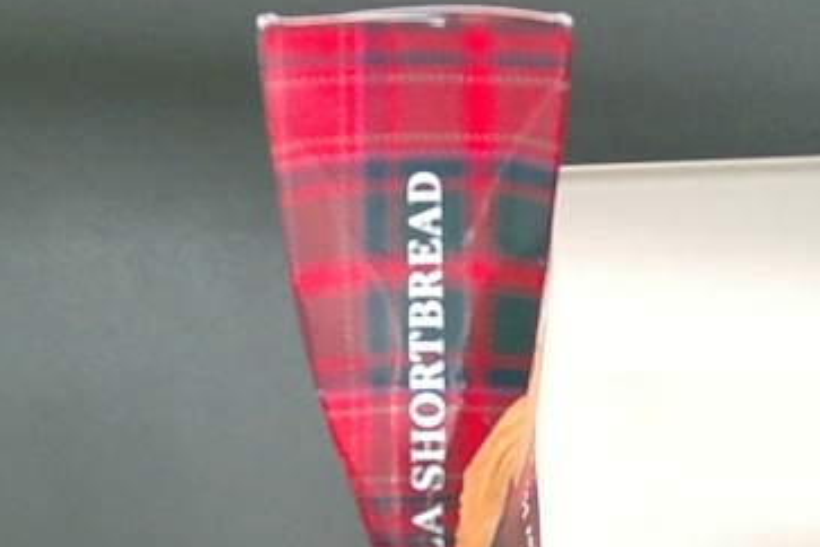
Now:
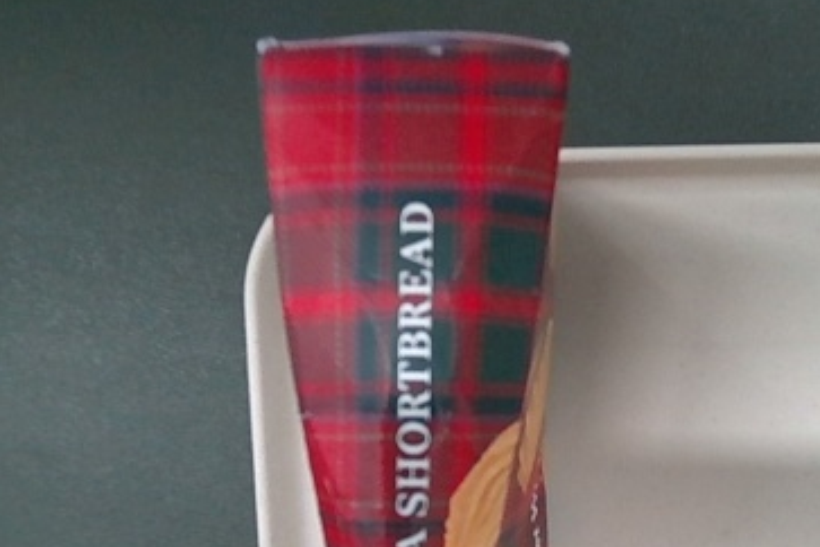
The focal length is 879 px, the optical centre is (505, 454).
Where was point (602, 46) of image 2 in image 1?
[566, 118]
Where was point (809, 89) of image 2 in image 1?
[661, 137]
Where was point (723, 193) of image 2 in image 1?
[621, 184]
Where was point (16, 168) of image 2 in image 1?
hidden
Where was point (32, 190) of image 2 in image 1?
hidden
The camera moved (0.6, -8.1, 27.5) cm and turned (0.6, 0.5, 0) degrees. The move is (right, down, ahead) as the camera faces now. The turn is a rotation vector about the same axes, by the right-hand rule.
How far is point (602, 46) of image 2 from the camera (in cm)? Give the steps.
In image 1: (566, 118)
Lens distortion: small
With the camera's turn undone = (566, 118) rotated by (-0.6, -0.5, 0) degrees = (558, 129)
Parallax in y = 129 - 46 = 83 px
Pixels from centre = 129 - 454 = -325 px
Depth = (focal length * move down - pixels from centre * move ahead) / parallax = (879 * (-8.1) - (-325) * 27.5) / 83 = (-7119.9 - (-8937.5)) / 83 = 1817.6 / 83 = 21.9 cm
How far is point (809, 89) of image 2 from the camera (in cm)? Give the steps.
In image 1: (661, 137)
Lens distortion: small
With the camera's turn undone = (661, 137) rotated by (-0.6, -0.5, 0) degrees = (653, 148)
Parallax in x = 653 - 809 = -156 px
Pixels from centre = 653 - 505 = 148 px
Depth = (focal length * move right - pixels from centre * move ahead) / parallax = (879 * 0.6 - 148 * 27.5) / (-156) = (527.4 - 4070) / (-156) = -3542.6 / (-156) = 22.7 cm
